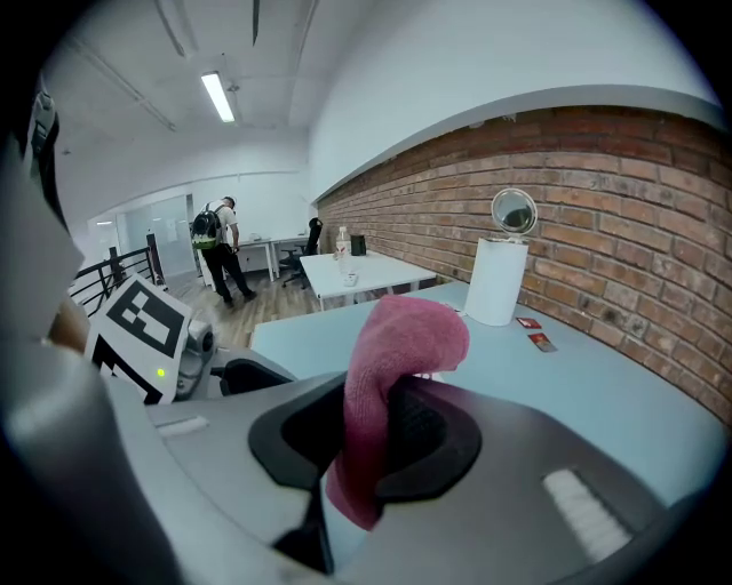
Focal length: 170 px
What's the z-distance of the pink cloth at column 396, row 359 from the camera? about 8.7 cm
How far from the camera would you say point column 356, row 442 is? about 7.8 cm
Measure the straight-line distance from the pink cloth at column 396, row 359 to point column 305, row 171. about 409.9 cm
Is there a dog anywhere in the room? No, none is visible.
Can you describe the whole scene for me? In the foreground, a grey gripper with black fingers holds a folded-over pink cloth near a light blue table, where a round mirror stands by a white cylinder and two small reddish packets lie beside it. A brick wall runs along the right, and farther back there are white tables, an office chair and someone standing with a backpack. A black-and-white square marker is visible on the left.
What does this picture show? A gripper holds a pink cloth above a pale blue table in an office-like room with a brick wall.
